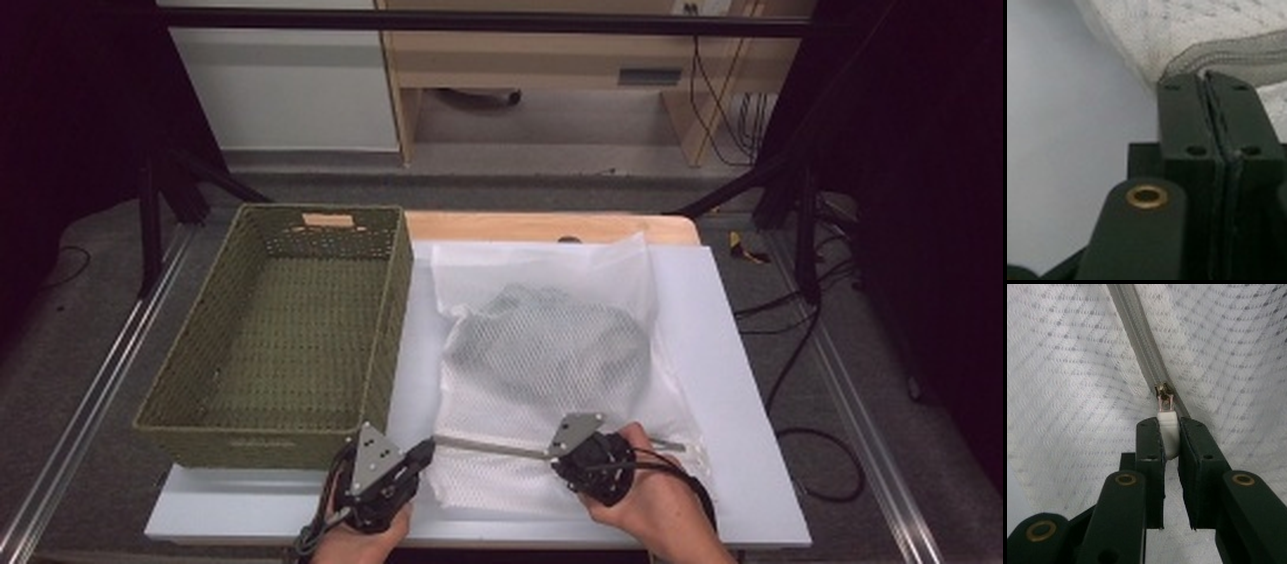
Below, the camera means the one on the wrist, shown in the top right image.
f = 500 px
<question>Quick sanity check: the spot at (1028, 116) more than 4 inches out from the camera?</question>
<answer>Yes.</answer>
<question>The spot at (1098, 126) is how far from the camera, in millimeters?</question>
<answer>About 177 millimeters.</answer>
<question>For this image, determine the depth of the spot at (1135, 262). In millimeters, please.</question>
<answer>About 61 millimeters.</answer>
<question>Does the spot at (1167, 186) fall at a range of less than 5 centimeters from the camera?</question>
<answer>No.</answer>
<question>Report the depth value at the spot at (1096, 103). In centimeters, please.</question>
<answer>About 18.3 centimeters.</answer>
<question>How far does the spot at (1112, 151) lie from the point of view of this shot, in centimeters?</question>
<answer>About 17.1 centimeters.</answer>
